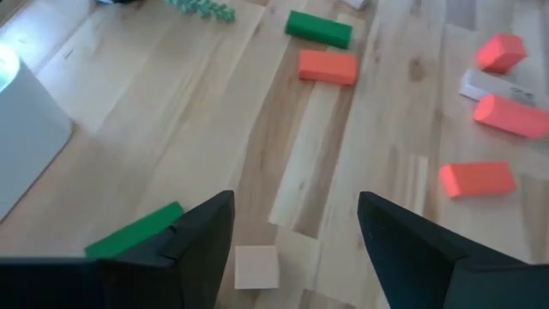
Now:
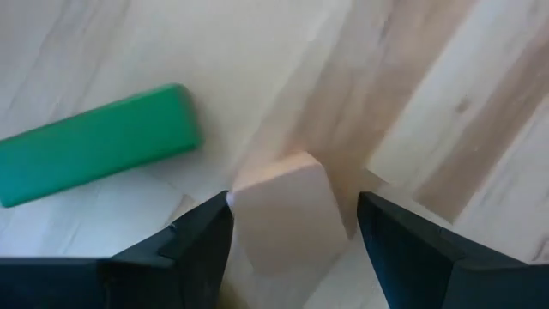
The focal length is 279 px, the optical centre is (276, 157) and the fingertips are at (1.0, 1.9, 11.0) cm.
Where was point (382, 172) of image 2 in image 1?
[276, 221]
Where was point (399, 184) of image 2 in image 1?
[285, 225]
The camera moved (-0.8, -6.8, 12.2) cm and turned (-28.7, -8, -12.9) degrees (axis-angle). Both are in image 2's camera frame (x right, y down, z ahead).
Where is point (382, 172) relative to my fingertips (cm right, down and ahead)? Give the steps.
In image 1: (276, 221)
Lens distortion: small
Without the rotation = (276, 221) rotated by (28.7, 8, 12.9) degrees = (318, 82)
Shift in y = 82 - 172 = -90 px
Pixels from centre = 82 - 157 = -75 px
Depth = (focal length * move down - pixels from centre * move ahead) / shift = (279 * (-6.8) - (-75) * 12.2) / (-90) = (-1897.2 - (-915)) / (-90) = -982.2 / (-90) = 10.9 cm
Right of the camera = (x - centre x) * depth / focal length = (382 - 276) * 10.9 / 279 = 4.1 cm
Down from the camera = (y - centre y) * depth / focal length = (172 - 157) * 10.9 / 279 = 0.6 cm
Offset = (right, down, depth) - fingertips = (4.1, 0.6, 10.9) - (1.0, 1.9, 11.0) = (3.1, -1.3, -0.1) cm
Between the fingers? maybe
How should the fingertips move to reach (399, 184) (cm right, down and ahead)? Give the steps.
In image 1: (285, 225)
Lens distortion: small
Without the rotation = (285, 225) rotated by (28.7, 8, 12.9) degrees = (325, 88)
Shift in y = 88 - 184 = -96 px
Pixels from centre = 88 - 157 = -69 px
Depth = (focal length * move down - pixels from centre * move ahead) / shift = (279 * (-6.8) - (-69) * 12.2) / (-96) = (-1897.2 - (-841.8)) / (-96) = -1055.4 / (-96) = 11.0 cm
Right of the camera = (x - centre x) * depth / focal length = (399 - 276) * 11.0 / 279 = 4.8 cm
Down from the camera = (y - centre y) * depth / focal length = (184 - 157) * 11.0 / 279 = 1.1 cm
Offset = (right, down, depth) - fingertips = (4.8, 1.1, 11.0) - (1.0, 1.9, 11.0) = (3.8, -0.8, 0.0) cm
Between the fingers? maybe
